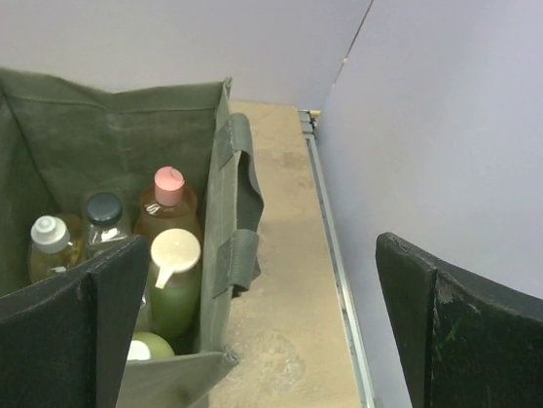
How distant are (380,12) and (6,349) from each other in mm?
672

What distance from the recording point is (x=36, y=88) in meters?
0.314

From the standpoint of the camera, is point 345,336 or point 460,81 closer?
point 460,81

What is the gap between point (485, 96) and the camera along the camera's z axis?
1.314 ft

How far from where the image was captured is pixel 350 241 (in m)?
0.661

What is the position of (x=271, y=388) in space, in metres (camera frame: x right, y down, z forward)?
(0.000, 0.240, 0.500)

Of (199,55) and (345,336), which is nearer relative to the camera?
(345,336)

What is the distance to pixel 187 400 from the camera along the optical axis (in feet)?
1.328

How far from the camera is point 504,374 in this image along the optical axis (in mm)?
72

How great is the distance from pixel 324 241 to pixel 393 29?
0.346 m

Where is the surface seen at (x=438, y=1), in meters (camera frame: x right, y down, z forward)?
(0.210, -0.255, 0.477)

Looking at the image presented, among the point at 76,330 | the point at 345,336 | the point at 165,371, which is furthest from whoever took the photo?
the point at 345,336

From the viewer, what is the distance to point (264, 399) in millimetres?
490

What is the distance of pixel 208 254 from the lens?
1.091 feet

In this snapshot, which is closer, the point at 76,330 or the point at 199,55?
the point at 76,330

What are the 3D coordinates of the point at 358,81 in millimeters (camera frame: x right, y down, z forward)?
(152, -214, 666)

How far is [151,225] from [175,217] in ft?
0.094

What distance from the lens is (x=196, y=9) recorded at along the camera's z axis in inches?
24.13

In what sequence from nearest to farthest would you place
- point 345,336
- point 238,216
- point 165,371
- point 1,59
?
point 165,371 < point 238,216 < point 345,336 < point 1,59

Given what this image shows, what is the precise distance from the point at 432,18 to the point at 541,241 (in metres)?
0.313

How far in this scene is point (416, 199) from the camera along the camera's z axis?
19.69 inches

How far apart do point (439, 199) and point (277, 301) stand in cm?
26.5

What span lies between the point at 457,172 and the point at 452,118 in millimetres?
65
